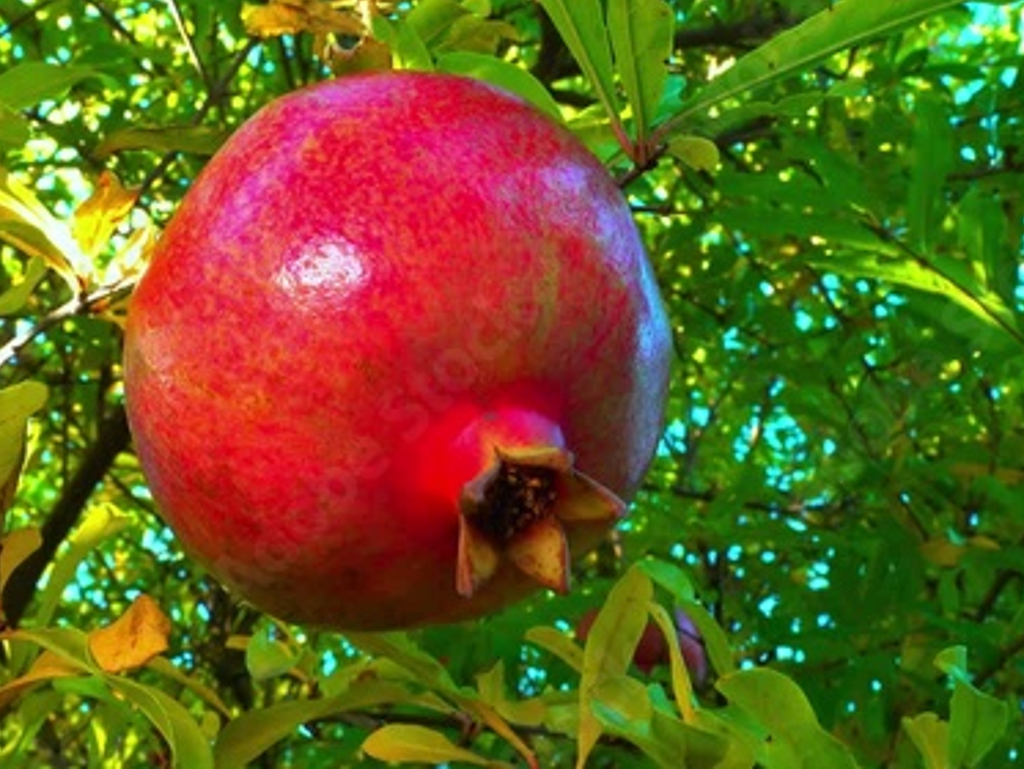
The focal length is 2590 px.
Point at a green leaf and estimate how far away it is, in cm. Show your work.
Position in the image: (297, 715)
Endpoints: (215, 748), (399, 685)
Size in the image = sqrt((399 - 215)^2 + (748 - 685)^2) = 194 px
True size: about 3.7 cm
Distance from the camera = focal length * true size / size in the image = 2590 * 3.7 / 194 = 49.4 cm
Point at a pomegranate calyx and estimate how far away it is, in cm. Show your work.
Position in the image: (525, 517)
Endpoints: (457, 564), (586, 476)
Size in the image = sqrt((586 - 457)^2 + (564 - 476)^2) = 156 px
True size: about 2.4 cm
Distance from the camera = focal length * true size / size in the image = 2590 * 2.4 / 156 = 39.8 cm
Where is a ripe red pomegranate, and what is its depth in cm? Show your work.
Position in the image: (396, 352)
Endpoints: (286, 616), (506, 94)
Size in the image = sqrt((506 - 286)^2 + (616 - 94)^2) = 566 px
True size: about 8.8 cm
Distance from the camera = focal length * true size / size in the image = 2590 * 8.8 / 566 = 40.3 cm
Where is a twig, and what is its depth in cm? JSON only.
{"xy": [50, 322], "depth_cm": 52.2}
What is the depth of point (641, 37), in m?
0.448
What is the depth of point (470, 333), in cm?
39.4
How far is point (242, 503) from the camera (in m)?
0.401
